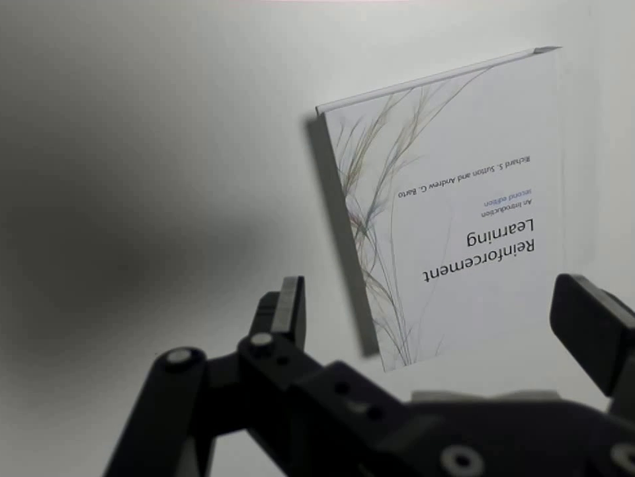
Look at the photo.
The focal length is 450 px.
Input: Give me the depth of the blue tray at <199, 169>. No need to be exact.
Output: This image doesn't seem to have a blue tray in it.
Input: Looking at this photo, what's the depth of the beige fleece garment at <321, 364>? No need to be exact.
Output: I don't see a beige fleece garment.
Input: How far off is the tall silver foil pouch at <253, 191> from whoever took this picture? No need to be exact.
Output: No tall silver foil pouch in view, so I can't say.
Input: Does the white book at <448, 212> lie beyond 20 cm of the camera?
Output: Yes.
